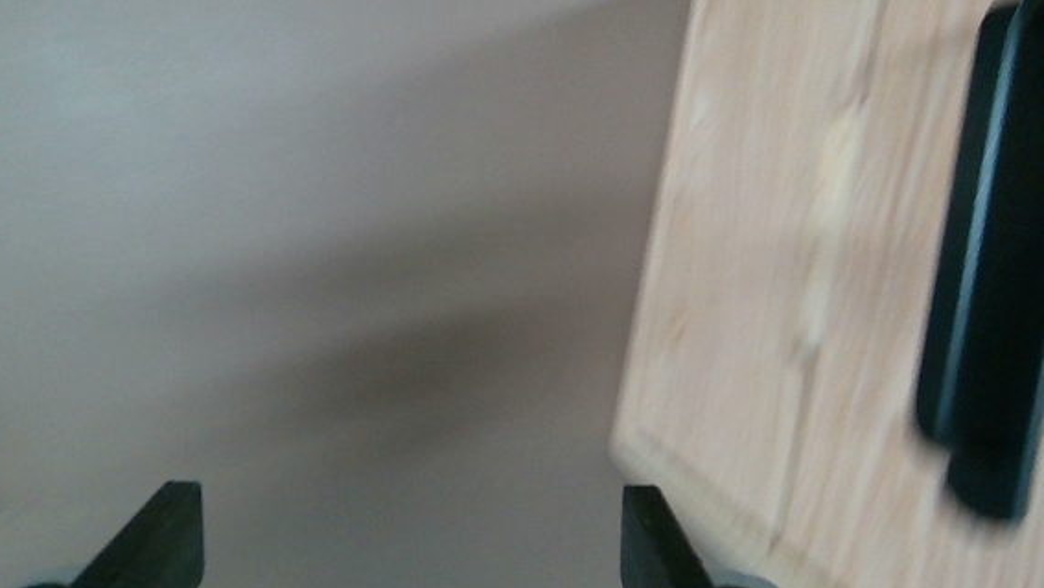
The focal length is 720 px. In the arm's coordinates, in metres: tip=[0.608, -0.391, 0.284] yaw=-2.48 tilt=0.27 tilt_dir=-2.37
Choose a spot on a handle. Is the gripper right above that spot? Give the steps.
Handle: at (980, 388)
Where the gripper would land: (314, 257)
Gap right in the picture ~ 0.200 m
Gap up in the picture ~ -0.013 m
Picture right, in the arm's axes = (cos(yaw), sin(yaw)) = (cos(-2.48), sin(-2.48)) = (-0.789, -0.614)
Picture up, in the arm's axes = (-sin(yaw), cos(yaw)) = (0.614, -0.789)
Move = gap right * picture right + gap up * picture up = 0.200 * (-0.789, -0.614) + (-0.013) * (0.614, -0.789) = (-0.166, -0.113) m
New position = tip + move = (0.608, -0.391) + (-0.166, -0.113) = (0.442, -0.504) m
Length of the move = sqrt((-0.166)**2 + (-0.113)**2) = 0.201 m
Lined up (within 0.02 m)? 0.201 >= 0.02, so no
